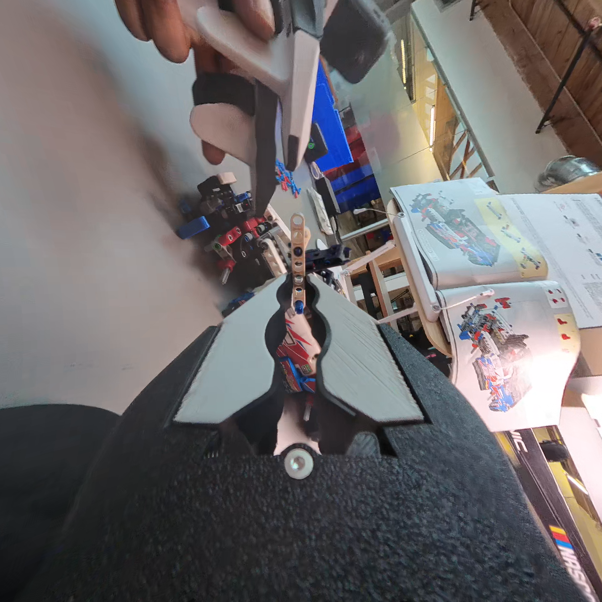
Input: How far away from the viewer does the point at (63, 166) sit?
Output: 4.8 in
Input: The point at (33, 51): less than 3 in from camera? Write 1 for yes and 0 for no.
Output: 0
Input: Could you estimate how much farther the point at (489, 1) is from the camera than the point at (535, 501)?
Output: 137.8 in
